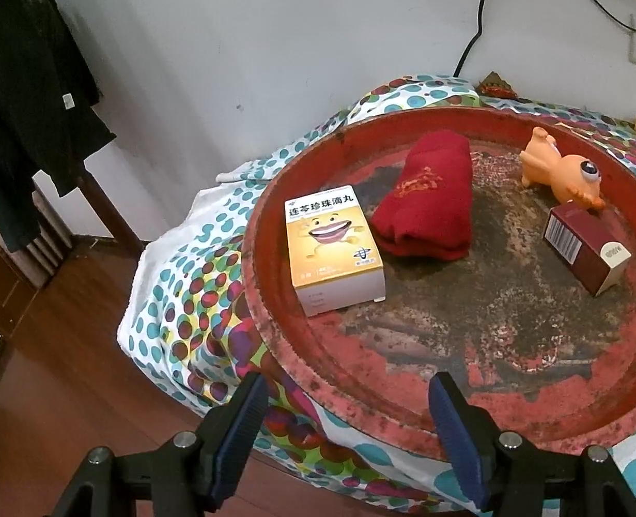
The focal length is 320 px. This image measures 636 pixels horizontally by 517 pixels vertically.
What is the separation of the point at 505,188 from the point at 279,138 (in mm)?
521

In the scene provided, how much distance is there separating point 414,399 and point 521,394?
0.184ft

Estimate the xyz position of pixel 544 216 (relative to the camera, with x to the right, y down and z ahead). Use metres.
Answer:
(0.174, -0.037, 0.200)

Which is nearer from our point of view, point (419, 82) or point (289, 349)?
point (289, 349)

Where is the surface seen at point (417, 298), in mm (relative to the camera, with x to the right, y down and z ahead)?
(59, 23, 181)

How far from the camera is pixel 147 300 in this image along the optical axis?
0.438 meters

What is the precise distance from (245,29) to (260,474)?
3.342 ft

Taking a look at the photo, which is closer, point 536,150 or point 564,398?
point 564,398

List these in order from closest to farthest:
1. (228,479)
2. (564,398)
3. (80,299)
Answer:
1. (228,479)
2. (564,398)
3. (80,299)

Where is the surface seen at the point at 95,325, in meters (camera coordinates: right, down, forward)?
(-1.101, 0.290, 1.249)

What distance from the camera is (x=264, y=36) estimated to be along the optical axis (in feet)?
1.568

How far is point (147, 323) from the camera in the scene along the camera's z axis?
1.314ft

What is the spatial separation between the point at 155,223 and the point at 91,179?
17.59 inches

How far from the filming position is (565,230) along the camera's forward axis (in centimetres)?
15.8

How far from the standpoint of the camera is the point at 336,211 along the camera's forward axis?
0.207 m

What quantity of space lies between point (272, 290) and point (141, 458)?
12.6 centimetres

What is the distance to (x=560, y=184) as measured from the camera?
18.4 centimetres

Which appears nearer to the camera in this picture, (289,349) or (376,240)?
(289,349)

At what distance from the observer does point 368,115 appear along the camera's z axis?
14.66 inches

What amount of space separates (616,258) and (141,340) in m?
0.526

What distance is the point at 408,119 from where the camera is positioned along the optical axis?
11.48 inches

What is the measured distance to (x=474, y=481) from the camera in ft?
0.186

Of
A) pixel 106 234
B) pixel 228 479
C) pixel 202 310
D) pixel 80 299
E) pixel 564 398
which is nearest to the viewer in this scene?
pixel 228 479
